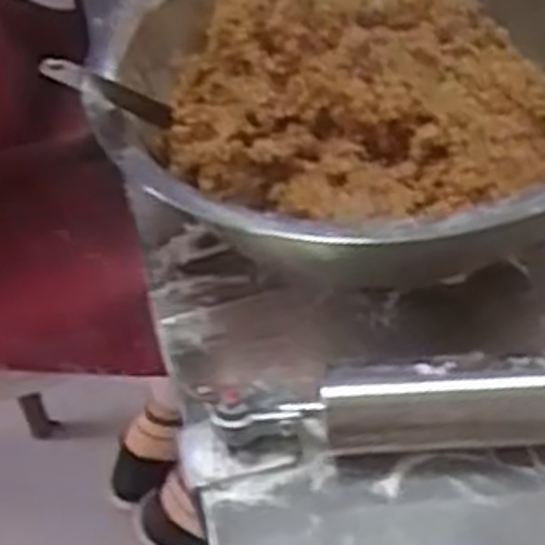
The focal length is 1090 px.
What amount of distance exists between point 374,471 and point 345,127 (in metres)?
0.175

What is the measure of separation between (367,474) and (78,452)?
92.9cm

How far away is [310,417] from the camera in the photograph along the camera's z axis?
458 millimetres

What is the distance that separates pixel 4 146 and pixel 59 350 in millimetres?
141

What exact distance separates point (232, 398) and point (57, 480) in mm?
947

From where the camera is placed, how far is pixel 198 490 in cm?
46.1

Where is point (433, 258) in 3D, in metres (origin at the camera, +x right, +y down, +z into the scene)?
(0.077, -0.007, 0.515)

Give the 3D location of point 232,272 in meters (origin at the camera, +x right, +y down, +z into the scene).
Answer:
(-0.020, 0.000, 0.561)

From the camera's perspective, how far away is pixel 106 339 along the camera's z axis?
0.740 meters

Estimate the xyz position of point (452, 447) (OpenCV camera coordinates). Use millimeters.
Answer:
(74, 72, 444)

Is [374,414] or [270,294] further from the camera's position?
[270,294]

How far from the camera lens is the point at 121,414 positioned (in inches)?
52.08

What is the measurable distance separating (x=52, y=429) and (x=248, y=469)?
90.9 cm

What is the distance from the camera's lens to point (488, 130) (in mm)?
523

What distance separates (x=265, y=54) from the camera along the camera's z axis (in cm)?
56.3

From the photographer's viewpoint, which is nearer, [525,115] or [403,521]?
[403,521]

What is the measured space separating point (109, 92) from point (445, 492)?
0.242 metres

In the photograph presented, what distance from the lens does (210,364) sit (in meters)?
0.524

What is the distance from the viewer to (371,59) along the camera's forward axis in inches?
21.11

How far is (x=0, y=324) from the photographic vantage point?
0.710 metres
